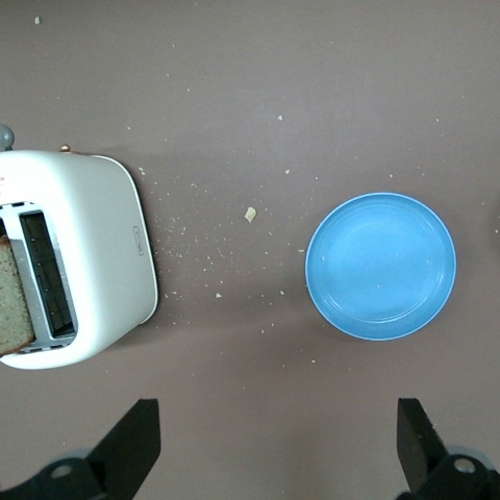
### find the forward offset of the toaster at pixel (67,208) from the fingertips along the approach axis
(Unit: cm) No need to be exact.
23 cm

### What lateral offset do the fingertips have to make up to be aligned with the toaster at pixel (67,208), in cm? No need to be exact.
22 cm to the left

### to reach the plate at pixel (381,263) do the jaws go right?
yes

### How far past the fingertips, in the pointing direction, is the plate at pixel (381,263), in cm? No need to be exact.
39 cm

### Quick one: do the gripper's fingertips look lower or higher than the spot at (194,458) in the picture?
higher

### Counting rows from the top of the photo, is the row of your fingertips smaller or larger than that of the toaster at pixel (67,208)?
larger

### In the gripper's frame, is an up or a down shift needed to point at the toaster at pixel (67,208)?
up

